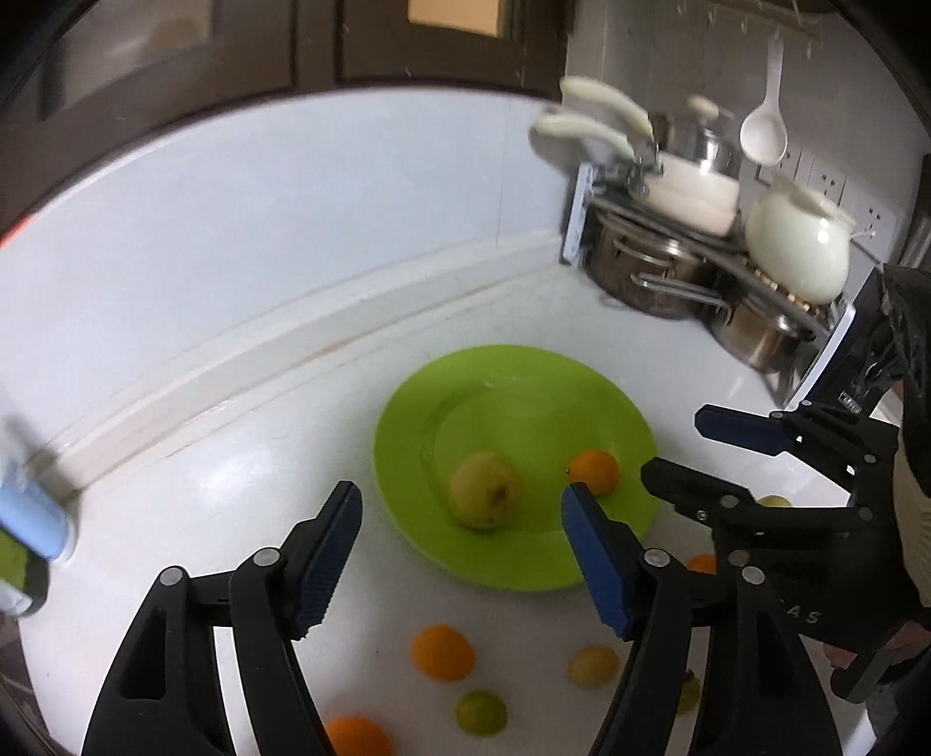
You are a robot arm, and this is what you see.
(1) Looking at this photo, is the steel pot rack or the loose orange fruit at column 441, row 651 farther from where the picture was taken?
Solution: the steel pot rack
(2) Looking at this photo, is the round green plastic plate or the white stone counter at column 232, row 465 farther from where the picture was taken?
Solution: the round green plastic plate
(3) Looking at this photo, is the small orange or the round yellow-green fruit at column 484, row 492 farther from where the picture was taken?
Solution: the small orange
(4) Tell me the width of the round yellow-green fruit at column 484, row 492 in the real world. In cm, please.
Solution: 4.8 cm
